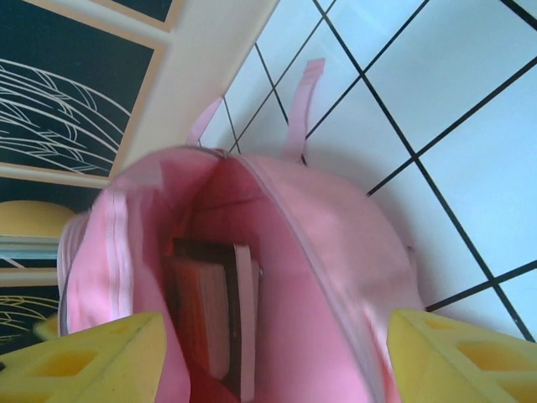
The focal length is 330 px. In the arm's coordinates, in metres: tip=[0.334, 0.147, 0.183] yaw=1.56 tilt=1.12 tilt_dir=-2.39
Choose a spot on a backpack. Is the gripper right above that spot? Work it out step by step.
Backpack: pixel (334, 260)
Spot straight below the gripper: (522, 303)
Error right in the picture ≈ -0.060 m
Error up in the picture ≈ 0.026 m
Picture right, in the arm's axes = (cos(yaw), sin(yaw)) = (cos(1.56), sin(1.56)) = (0.011, 1.000)
Picture up, in the arm's axes = (-sin(yaw), cos(yaw)) = (-1.000, 0.011)
Move = error right × picture right + error up × picture up = -0.060 × (0.011, 1.000) + 0.026 × (-1.000, 0.011) = (-0.027, -0.060) m
New position = tip + move = (0.334, 0.147) + (-0.027, -0.060) = (0.307, 0.087) m
Distance to move = √((-0.027)² + (-0.060)²) = 0.066 m
Lined up (within 0.02 m)? 0.066 ≥ 0.02, so no
